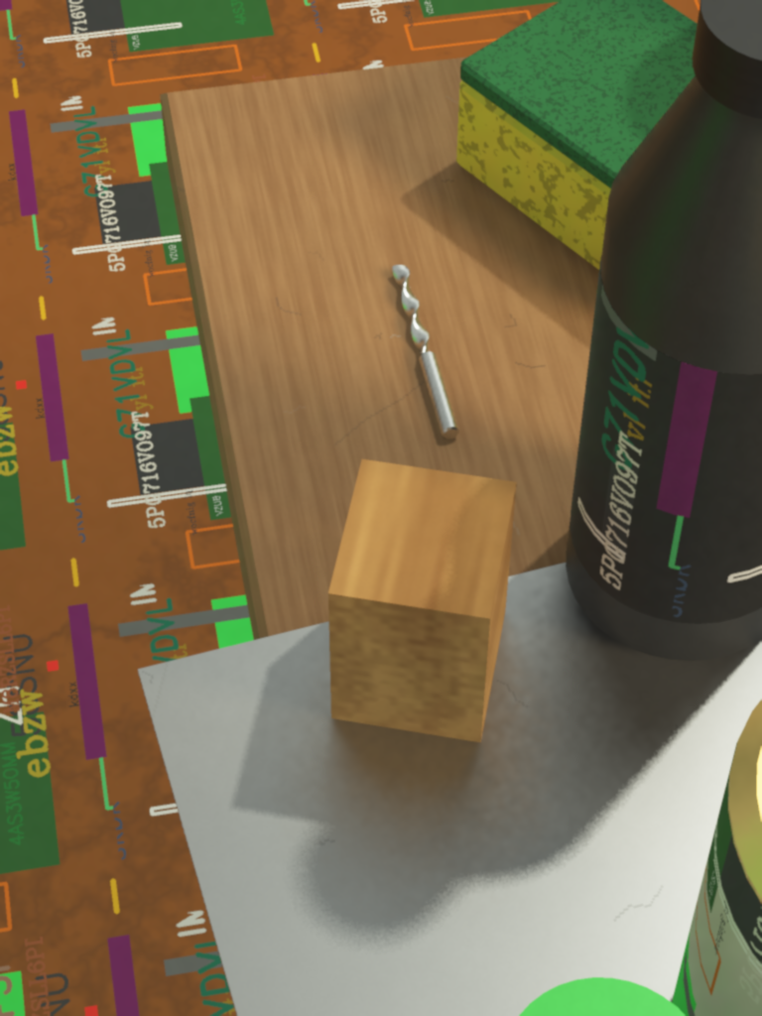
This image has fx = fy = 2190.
<question>Distance to the surface at (100, 963) exceeds distance to the block seen at (420, 599) by how much? Report lengths in millimeters. A rough figure will do.</question>
<answer>Approximately 663 millimeters.</answer>
<question>What's nearer the camera in this picture, the surface at (254, 493) or the surface at (552, 918)?</question>
<answer>The surface at (552, 918) is closer to the camera.</answer>
<question>Guess how far the surface at (216, 204) is from the lens. Report lengths in millimeters. A rough figure will do.</question>
<answer>Looks like 599 millimeters.</answer>
<question>As seen in the photo, which lies farther from the camera: the surface at (528, 269) or the surface at (761, 162)?</question>
<answer>The surface at (528, 269).</answer>
<question>Judging from the image, how far is the block seen at (420, 599) from the surface at (592, 194)? Report lengths in millimeters. A rough figure will do.</question>
<answer>155 millimeters</answer>
<question>What's the z-distance of the surface at (592, 194) from the camera? Report lengths in millimeters. A rough figure will do.</question>
<answer>It's about 565 millimeters away.</answer>
<question>Estimate the distance that separates the surface at (528, 269) and the surface at (216, 204). Report lengths in millimeters. A rough figure will do.</question>
<answer>approx 88 millimeters</answer>
<question>Can you measure the surface at (100, 963) to the surface at (761, 162)? Report lengths in millimeters. A rough figure will do.</question>
<answer>My estimate is 807 millimeters.</answer>
